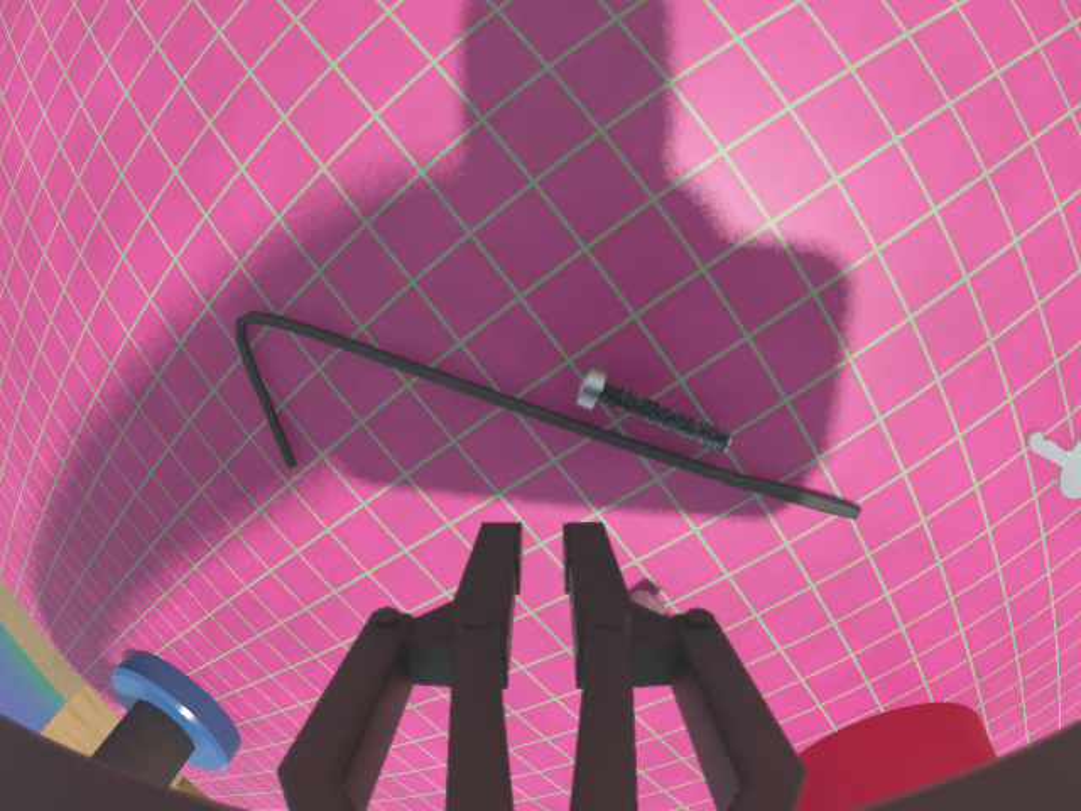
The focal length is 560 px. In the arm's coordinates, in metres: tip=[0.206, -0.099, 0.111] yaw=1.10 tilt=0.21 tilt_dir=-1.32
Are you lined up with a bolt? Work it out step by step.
Bolt: pixel (647, 409)
Where the gripper would land: (558, 482)
Gap right in the image ~ 0.024 m
Gap up in the image ~ 0.027 m
Image right, in the arm's axes = (cos(yaw), sin(yaw)) = (cos(1.10), sin(1.10)) = (0.454, 0.891)
Image up, in the arm's axes = (-sin(yaw), cos(yaw)) = (-0.891, 0.454)
Move = gap right * image right + gap up * image up = 0.024 * (0.454, 0.891) + 0.027 * (-0.891, 0.454) = (-0.013, 0.034) m
Target = tip + move = (0.206, -0.099) + (-0.013, 0.034) = (0.193, -0.065) m
Length of the move = sqrt((-0.013)**2 + 0.034**2) = 0.036 m
Lined up (within 0.02 m)? 0.036 >= 0.02, so no
